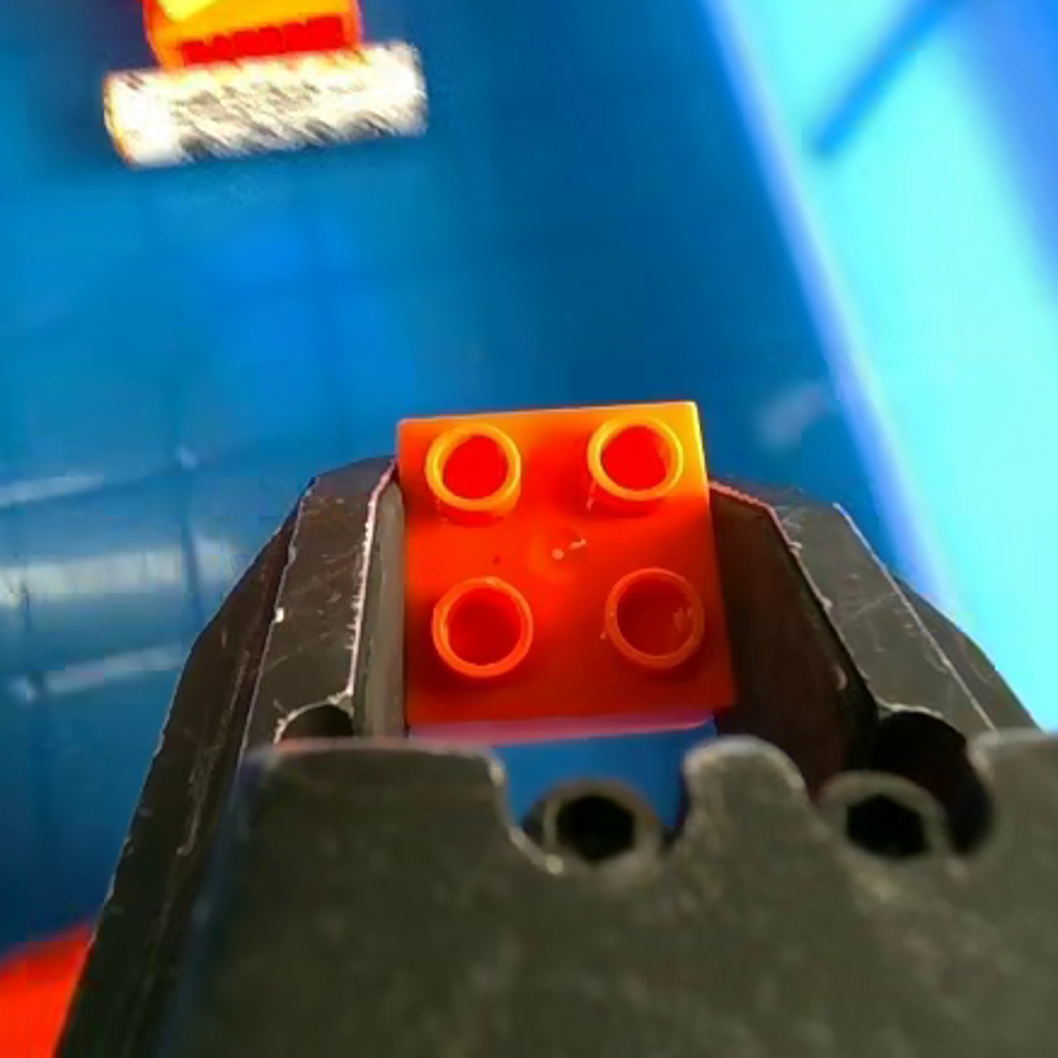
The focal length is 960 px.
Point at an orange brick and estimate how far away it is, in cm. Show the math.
Pixel: (565, 562)
Opposite edges: (550, 411), (570, 735)
Size in the image = sqrt((570 - 550)^2 + (735 - 411)^2) = 325 px
True size: about 3.2 cm
Depth = focal length * true size / size in the image = 960 * 3.2 / 325 = 9.5 cm
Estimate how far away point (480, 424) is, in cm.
9.5
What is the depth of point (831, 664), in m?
0.07
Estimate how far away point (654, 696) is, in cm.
9.0
